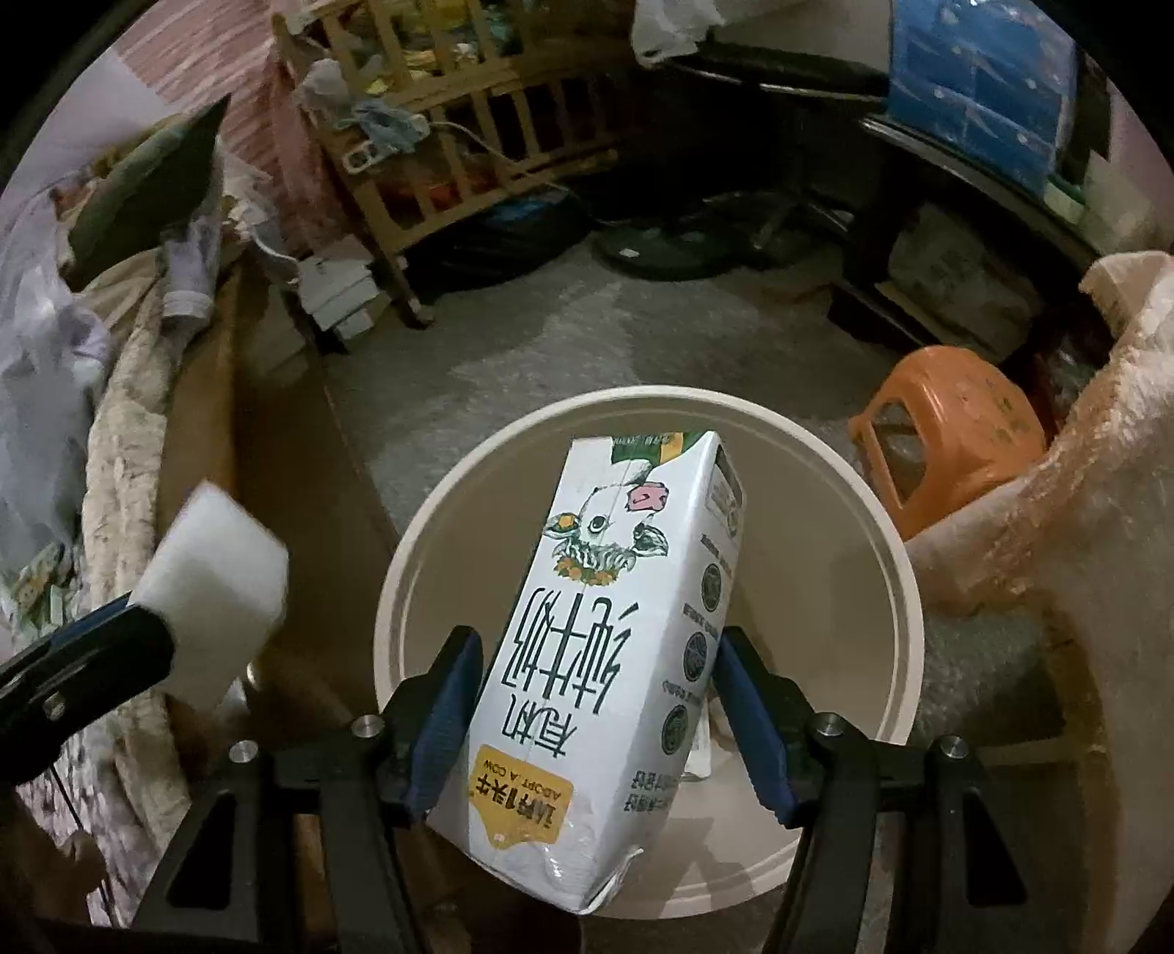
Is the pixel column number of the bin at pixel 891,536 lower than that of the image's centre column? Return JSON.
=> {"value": "no"}
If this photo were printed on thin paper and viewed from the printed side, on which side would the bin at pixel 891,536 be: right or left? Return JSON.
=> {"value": "right"}
